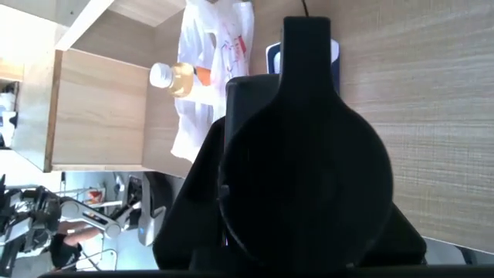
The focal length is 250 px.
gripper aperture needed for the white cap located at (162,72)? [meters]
0.039 m.

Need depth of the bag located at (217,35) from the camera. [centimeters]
46.3 cm.

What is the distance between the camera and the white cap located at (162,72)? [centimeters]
41.9 cm.

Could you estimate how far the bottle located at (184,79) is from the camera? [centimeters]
43.8 cm.

